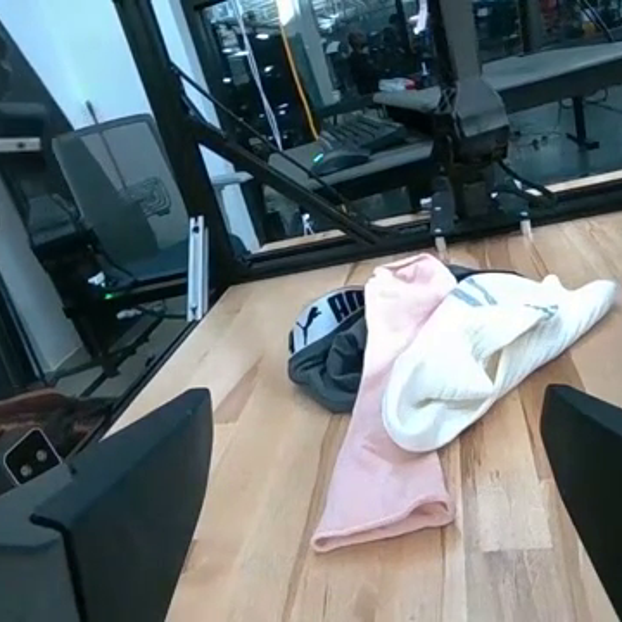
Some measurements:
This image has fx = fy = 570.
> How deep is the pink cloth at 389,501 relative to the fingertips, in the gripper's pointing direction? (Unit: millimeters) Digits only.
172
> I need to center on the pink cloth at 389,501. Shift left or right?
right
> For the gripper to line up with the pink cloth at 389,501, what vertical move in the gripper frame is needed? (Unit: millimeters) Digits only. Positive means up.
-161
